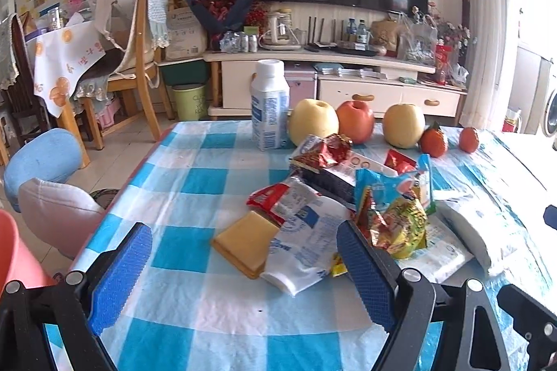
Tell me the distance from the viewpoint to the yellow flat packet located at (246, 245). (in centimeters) 22.4
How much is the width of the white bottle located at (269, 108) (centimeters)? 5.6
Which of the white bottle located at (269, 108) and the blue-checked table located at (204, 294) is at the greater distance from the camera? white bottle
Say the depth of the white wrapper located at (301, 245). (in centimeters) 20.3
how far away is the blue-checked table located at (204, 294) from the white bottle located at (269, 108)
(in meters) 0.260
